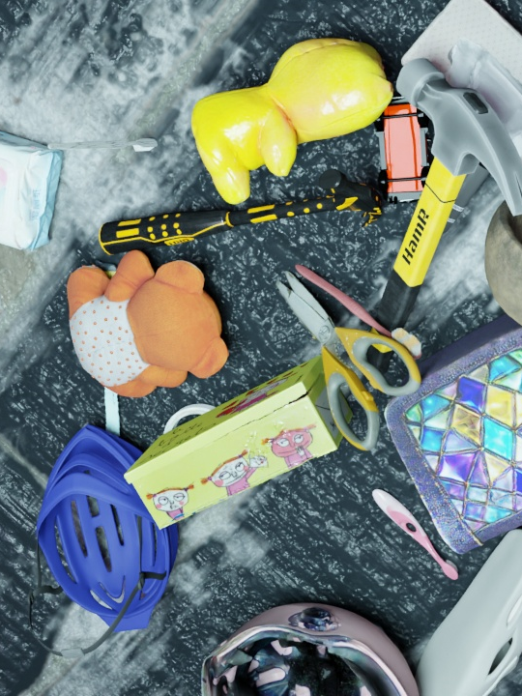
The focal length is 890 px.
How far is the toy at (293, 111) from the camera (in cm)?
82.2
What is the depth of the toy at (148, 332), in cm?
95.7
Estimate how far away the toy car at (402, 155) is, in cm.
85.2
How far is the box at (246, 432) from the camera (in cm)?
94.0
